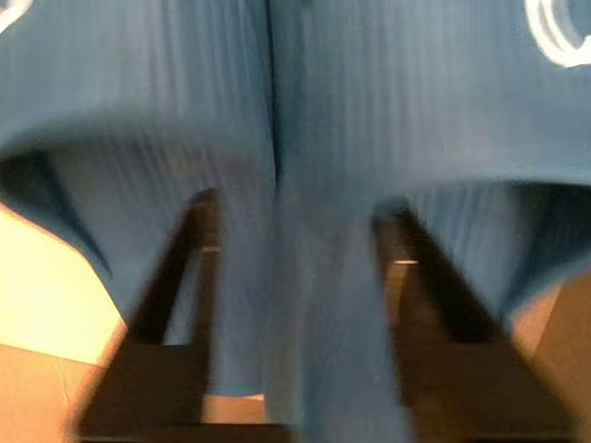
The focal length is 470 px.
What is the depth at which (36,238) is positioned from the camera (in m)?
0.283

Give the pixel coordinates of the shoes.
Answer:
[270,99]

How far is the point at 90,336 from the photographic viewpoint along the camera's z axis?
1.010 feet

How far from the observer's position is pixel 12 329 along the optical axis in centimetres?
30.6

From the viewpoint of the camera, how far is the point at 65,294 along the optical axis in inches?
11.74

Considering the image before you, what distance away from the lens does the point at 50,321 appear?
0.305 m

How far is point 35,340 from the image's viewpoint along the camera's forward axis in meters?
0.310

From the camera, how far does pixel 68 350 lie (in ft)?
1.026
